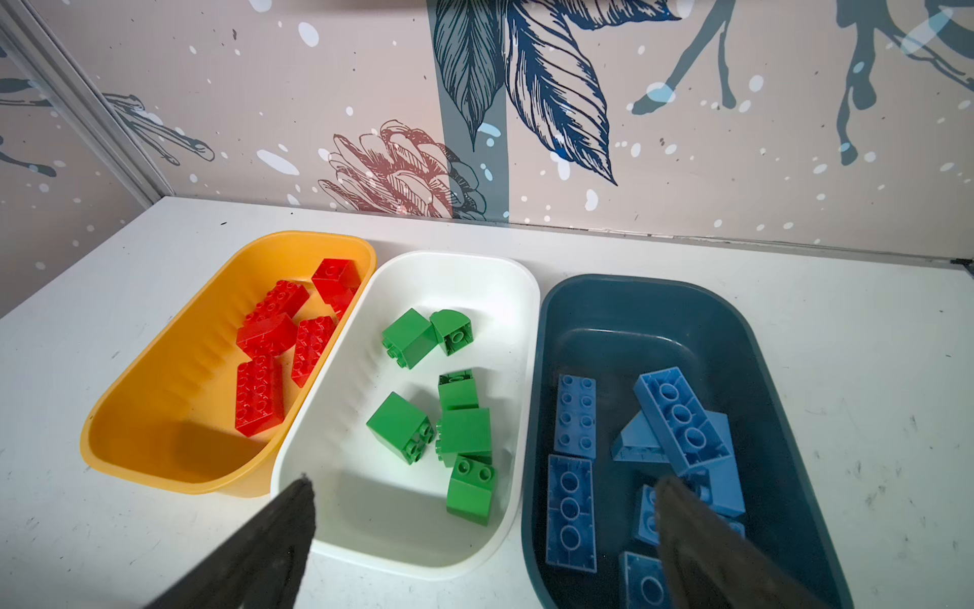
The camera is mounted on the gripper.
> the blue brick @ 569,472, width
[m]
Looks like 0.031 m.
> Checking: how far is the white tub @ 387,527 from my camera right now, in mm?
254 mm.
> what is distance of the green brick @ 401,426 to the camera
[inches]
Looks like 10.6 in.
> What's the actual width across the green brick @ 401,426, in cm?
4.7 cm, roughly.
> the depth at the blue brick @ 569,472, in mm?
Roughly 249 mm from the viewpoint.
